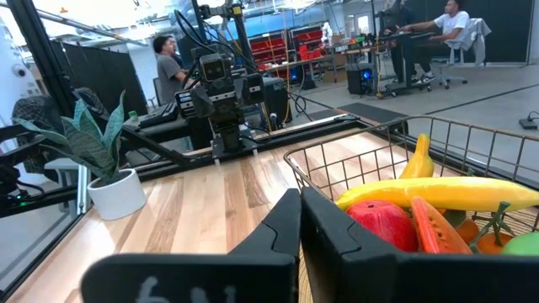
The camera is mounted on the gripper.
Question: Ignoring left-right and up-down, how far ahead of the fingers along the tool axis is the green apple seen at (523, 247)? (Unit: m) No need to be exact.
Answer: 0.08 metres.

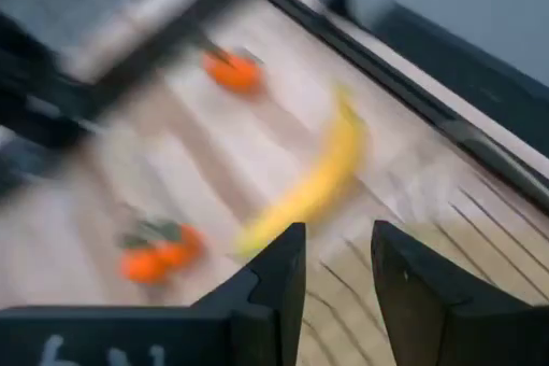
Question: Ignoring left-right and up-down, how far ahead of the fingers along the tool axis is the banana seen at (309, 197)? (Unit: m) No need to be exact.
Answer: 0.21 metres.

